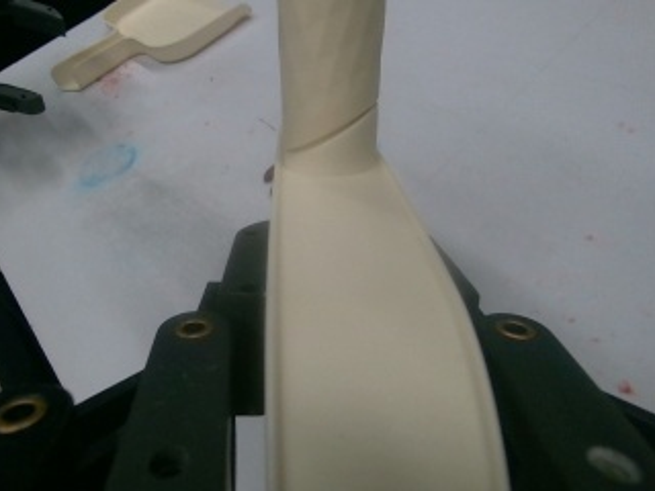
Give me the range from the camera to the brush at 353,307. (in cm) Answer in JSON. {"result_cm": 7.7}
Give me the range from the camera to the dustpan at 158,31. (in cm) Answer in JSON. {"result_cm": 45.7}
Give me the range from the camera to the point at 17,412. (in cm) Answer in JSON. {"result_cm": 5.7}
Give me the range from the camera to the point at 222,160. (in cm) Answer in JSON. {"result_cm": 31.2}
